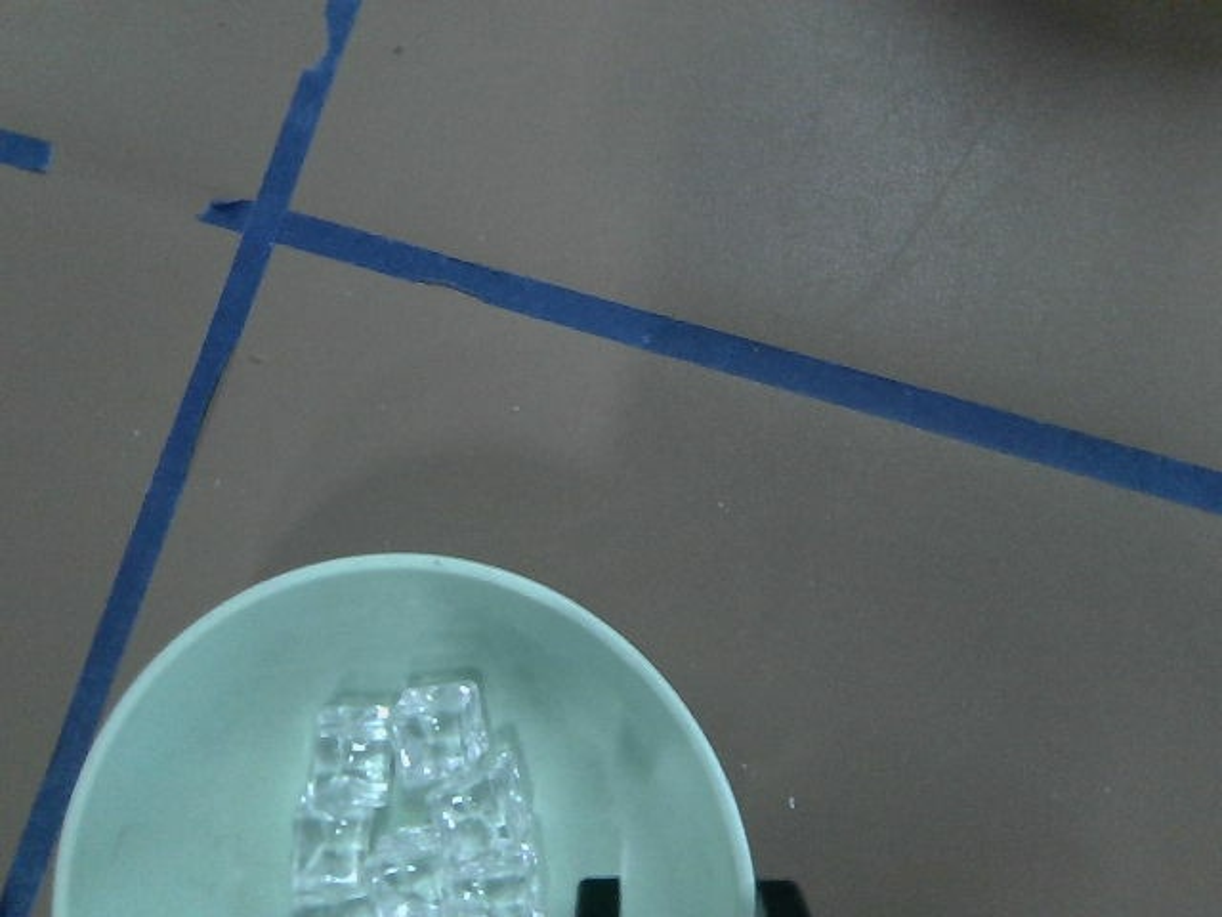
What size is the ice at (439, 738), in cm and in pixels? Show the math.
True size ≈ 2.2 cm
Endpoints: (430, 684), (446, 774)
Size in the image = √((446 - 430)² + (774 - 684)²) = 91 px
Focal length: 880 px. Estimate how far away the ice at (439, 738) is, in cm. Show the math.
Distance from the camera = focal length × true size / size in the image = 880 × 2.2 / 91 = 21.3 cm
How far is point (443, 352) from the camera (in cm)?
23.4
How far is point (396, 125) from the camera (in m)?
0.243
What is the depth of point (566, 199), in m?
0.235
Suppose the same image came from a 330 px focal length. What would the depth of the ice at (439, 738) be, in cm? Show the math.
Distance from the camera = focal length × true size / size in the image = 330 × 2.2 / 91 = 8.0 cm
